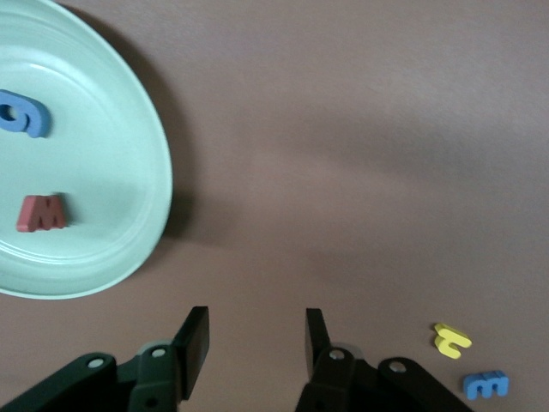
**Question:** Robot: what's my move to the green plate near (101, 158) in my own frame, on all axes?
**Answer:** Roughly 10.9 centimetres to the left, 9.1 centimetres up and 6.8 centimetres forward.

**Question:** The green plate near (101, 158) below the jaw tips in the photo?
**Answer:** No.

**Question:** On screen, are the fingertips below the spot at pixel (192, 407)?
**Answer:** No.

